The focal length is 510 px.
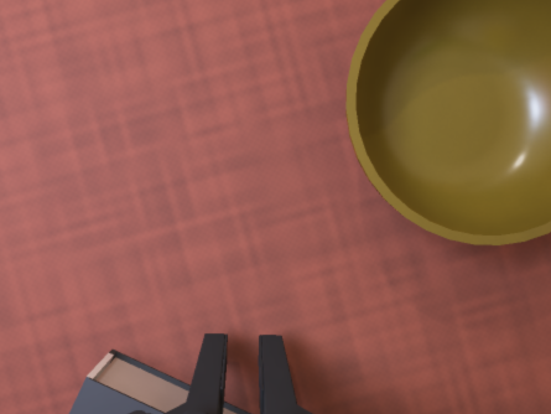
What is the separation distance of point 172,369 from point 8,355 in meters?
0.061

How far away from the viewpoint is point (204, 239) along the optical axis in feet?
0.611

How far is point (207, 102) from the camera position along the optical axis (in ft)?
0.613

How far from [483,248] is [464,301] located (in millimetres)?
21

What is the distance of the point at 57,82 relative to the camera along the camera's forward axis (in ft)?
0.600

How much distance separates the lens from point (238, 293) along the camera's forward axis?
0.613ft

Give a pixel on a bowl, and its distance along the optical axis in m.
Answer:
(489, 108), 0.190 m

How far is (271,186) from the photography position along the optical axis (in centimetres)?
18.8

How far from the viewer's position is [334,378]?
0.620 ft

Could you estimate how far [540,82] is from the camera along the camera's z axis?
0.186 meters

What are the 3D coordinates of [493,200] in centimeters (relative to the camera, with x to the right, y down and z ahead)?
(7.6, -0.2, 18.2)

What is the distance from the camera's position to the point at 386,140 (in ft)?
0.607

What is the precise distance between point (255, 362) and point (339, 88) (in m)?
0.106

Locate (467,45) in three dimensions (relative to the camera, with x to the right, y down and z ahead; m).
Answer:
(0.069, -0.058, 0.188)

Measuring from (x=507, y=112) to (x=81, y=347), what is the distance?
7.02 inches
